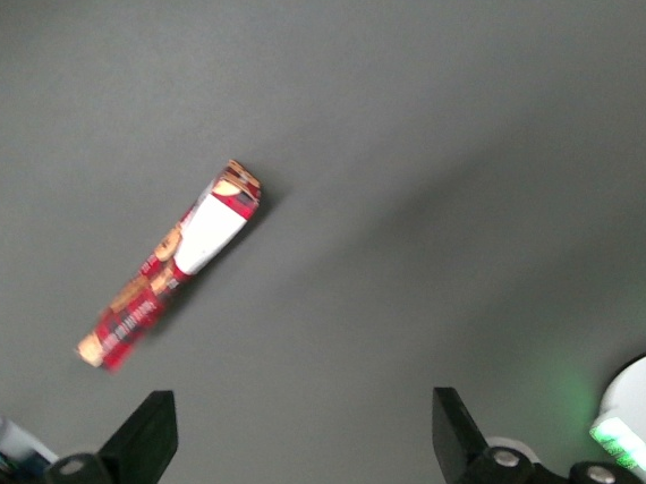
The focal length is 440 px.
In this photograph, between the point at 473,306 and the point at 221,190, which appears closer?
the point at 221,190

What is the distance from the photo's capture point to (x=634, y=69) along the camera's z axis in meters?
0.459

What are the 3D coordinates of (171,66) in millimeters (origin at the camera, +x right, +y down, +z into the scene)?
(-148, -172, 435)

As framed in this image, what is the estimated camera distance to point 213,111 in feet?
1.473

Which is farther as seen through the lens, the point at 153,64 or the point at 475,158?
the point at 475,158

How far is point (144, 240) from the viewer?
486mm

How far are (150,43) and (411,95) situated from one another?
26.3 cm

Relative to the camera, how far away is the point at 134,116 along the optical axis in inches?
17.60

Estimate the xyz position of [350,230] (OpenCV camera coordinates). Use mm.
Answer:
(32, -13, 495)

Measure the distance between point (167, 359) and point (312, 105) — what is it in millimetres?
342

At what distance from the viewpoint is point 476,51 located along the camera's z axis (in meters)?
0.445

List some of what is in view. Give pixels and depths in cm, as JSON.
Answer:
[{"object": "box", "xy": [170, 264], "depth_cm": 43.6}]

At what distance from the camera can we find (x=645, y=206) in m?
0.507

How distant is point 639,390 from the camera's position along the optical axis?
0.558 metres

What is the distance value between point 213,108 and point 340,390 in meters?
0.368

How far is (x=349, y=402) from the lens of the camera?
564mm

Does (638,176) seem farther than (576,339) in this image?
No

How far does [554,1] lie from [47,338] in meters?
0.660
